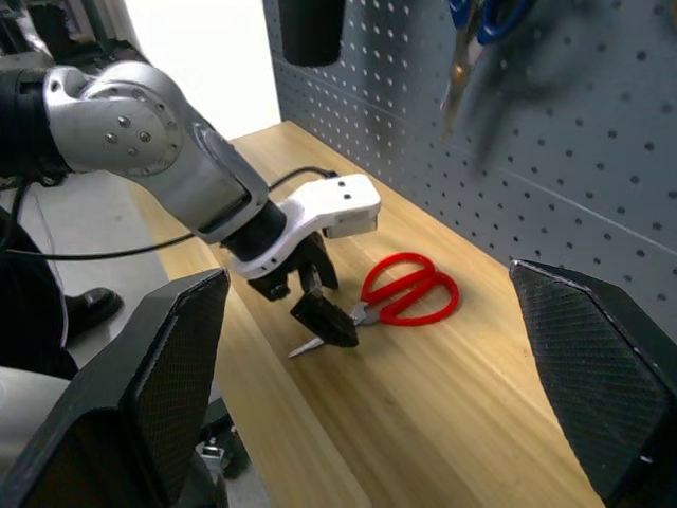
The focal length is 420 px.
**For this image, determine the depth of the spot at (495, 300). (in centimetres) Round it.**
38 centimeters

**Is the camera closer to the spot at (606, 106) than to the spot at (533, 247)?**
yes

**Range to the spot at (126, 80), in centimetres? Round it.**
22 centimeters

